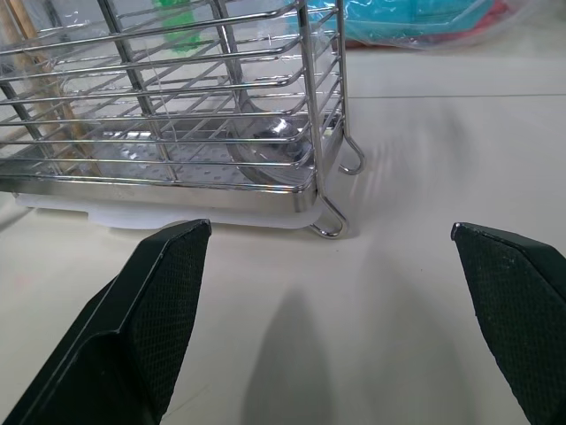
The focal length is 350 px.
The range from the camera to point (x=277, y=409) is 4.0 inches.
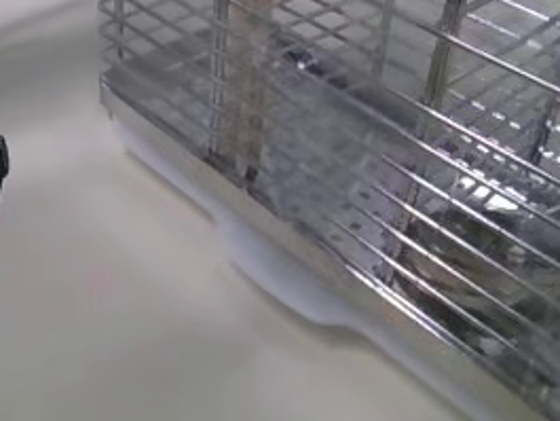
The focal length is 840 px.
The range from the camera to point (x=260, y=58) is 9.7 inches.
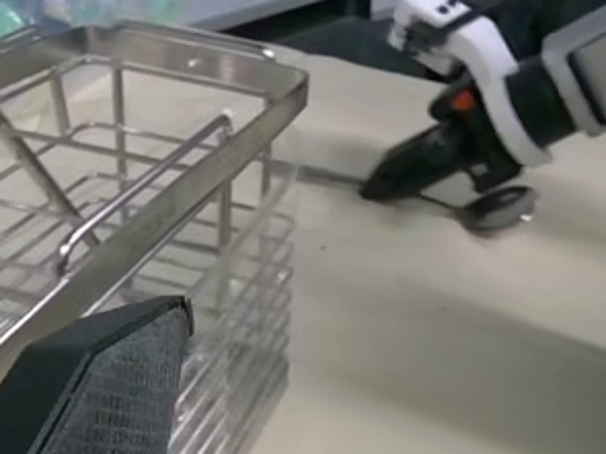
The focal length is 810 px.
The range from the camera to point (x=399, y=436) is 12.7 inches.
